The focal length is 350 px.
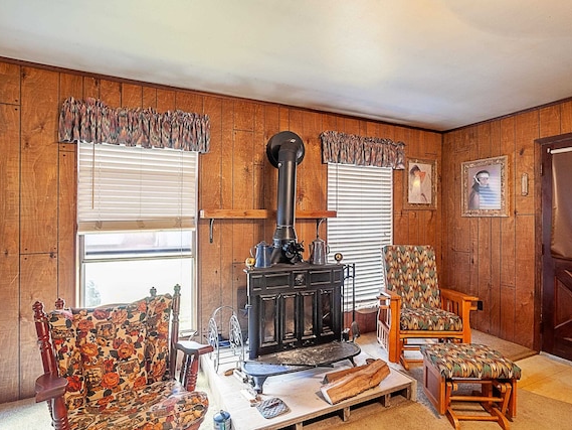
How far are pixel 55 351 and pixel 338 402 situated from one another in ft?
5.79

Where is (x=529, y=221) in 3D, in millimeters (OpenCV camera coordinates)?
(2634, 65, 3671)

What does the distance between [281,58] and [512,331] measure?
148 inches

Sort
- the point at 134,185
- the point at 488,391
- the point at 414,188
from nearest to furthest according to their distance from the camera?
the point at 488,391 < the point at 134,185 < the point at 414,188

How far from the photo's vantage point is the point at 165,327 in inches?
88.1

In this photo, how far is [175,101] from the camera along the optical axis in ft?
10.5

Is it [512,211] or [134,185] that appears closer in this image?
[134,185]

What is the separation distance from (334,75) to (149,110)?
1.62m

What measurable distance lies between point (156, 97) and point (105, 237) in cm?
130

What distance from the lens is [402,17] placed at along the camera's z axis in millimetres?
2001

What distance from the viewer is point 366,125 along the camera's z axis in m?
4.13

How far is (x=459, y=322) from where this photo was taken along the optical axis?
10.5ft

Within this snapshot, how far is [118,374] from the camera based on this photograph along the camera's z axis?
80.8 inches

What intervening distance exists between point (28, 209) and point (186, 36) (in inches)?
70.5

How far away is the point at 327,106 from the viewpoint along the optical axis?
12.1 ft

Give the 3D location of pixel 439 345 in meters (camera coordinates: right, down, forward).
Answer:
(1.22, 1.03, 2.71)

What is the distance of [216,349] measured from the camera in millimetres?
3032

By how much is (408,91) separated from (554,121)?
5.33 feet

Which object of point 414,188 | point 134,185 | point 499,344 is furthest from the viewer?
point 414,188

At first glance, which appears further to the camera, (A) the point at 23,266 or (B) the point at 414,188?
(B) the point at 414,188

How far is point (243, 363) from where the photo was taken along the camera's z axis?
2.74 meters

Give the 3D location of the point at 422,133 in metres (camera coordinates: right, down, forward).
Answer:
(1.82, -1.08, 4.55)

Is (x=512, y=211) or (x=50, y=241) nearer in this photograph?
(x=50, y=241)
